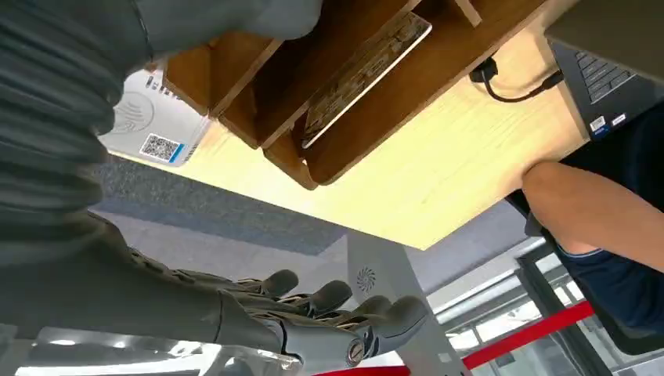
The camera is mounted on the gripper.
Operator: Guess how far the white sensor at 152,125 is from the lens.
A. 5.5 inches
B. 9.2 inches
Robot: B
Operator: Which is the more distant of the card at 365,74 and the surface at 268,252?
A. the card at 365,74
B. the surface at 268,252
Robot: B
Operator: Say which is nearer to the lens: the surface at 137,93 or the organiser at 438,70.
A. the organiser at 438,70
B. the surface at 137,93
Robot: A
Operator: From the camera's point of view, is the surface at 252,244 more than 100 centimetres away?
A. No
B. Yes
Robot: B
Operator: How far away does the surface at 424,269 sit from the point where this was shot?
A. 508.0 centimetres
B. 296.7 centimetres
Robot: B
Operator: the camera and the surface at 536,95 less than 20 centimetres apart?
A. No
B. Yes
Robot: A
